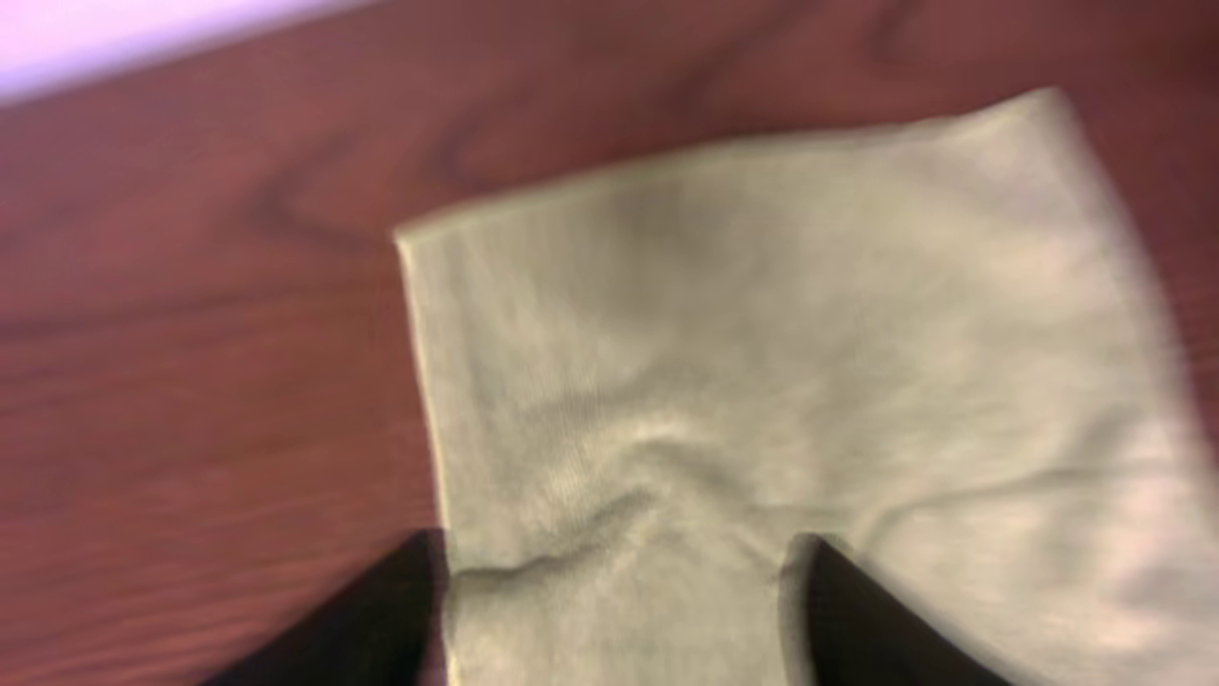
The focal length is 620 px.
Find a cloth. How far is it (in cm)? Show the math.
Pixel: (776, 336)
Opposite edges: (436, 467), (1178, 382)
Size in pixels = √((1178 − 436)² + (467 − 382)²) = 747 px
True size ≈ 30.0 cm
Depth = focal length × true size ÷ size in pixels = 620 × 30.0 ÷ 747 = 24.9 cm
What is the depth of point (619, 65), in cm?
28.2
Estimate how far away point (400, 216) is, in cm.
27.9
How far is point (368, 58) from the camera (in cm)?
29.4
